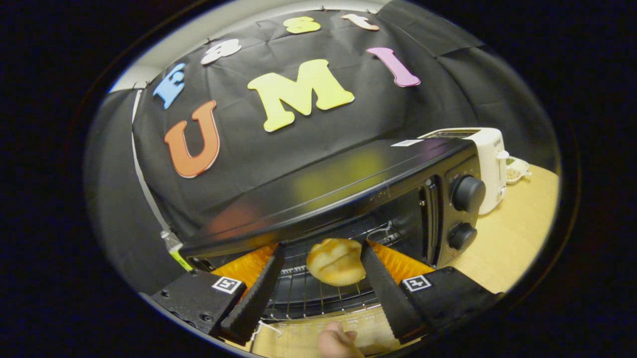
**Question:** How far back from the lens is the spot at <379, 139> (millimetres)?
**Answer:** 504

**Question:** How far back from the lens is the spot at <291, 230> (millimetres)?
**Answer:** 94

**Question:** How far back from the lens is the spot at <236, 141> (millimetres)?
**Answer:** 490

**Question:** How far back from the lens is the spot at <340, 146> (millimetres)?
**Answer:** 502

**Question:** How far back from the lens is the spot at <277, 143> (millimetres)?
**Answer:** 499

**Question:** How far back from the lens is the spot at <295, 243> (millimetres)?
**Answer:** 309

